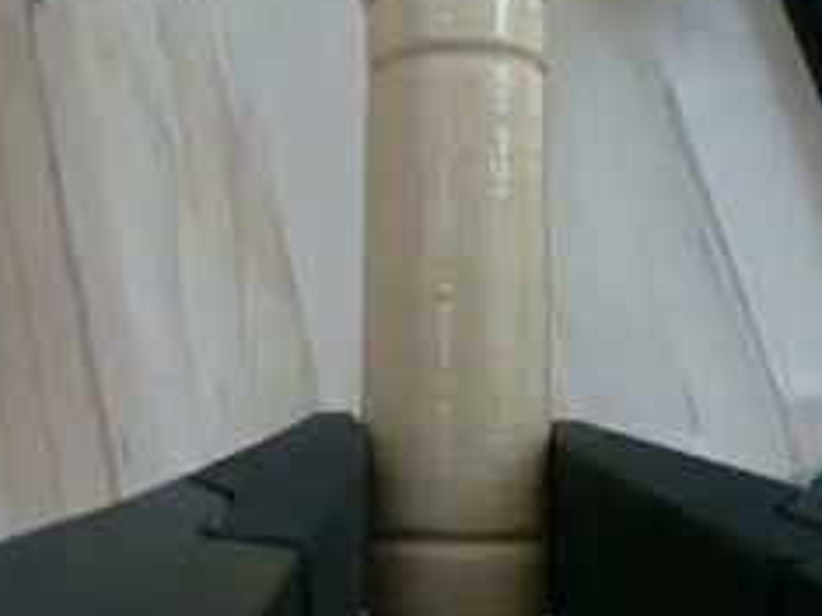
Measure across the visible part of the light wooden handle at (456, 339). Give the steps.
True span ≈ 1.6 cm
Edges: (367, 339), (549, 339)
Span in pixels = 549 − 367 = 182 px
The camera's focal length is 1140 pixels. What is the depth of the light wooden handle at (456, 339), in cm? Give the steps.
Distance = focal length × true span / span in pixels = 1140 × 1.6 / 182 = 10.0 cm
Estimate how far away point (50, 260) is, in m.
0.24
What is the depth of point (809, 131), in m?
0.44
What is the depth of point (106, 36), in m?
0.27
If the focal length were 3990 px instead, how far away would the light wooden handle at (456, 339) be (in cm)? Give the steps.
Distance = focal length × true span / span in pixels = 3990 × 1.6 / 182 = 35.1 cm
